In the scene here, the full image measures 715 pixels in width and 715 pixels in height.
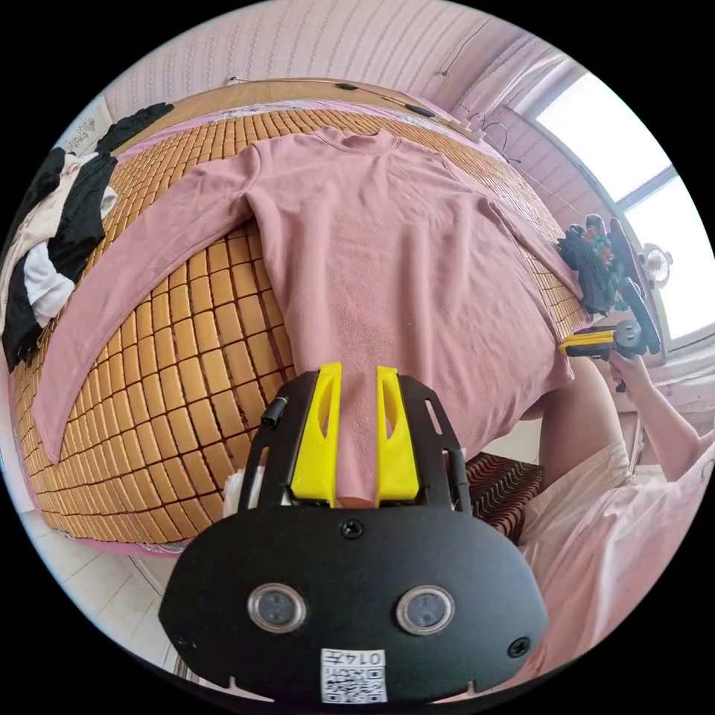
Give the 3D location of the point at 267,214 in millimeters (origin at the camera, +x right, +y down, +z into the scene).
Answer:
(-99, -159, 174)

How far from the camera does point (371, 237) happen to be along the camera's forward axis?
217 mm

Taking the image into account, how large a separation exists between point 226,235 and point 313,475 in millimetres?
242

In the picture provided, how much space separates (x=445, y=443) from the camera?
77 mm

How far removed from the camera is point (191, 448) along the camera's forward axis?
0.132m

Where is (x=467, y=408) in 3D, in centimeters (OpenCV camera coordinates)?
(11.7, 4.7, 21.2)

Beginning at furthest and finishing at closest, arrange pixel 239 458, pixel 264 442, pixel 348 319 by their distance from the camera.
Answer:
1. pixel 348 319
2. pixel 239 458
3. pixel 264 442

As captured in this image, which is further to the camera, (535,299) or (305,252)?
(535,299)

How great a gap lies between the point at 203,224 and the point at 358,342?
8.37 inches

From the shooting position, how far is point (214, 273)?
0.162 meters

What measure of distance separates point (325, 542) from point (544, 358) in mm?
394

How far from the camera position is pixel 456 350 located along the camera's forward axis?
0.722ft

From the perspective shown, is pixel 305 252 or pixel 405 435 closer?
pixel 405 435

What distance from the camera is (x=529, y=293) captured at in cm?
28.8

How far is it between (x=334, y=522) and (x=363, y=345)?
15.7 centimetres

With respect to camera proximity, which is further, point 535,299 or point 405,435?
point 535,299

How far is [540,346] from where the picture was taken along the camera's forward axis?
0.894ft

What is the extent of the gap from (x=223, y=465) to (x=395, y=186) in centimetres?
41.9

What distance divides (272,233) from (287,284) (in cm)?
6.2

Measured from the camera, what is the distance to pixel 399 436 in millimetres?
79

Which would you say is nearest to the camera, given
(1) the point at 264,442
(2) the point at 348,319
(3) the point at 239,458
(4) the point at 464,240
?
(1) the point at 264,442

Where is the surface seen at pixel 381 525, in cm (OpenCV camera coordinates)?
(0.6, 4.3, 4.7)

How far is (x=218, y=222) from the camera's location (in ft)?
0.525
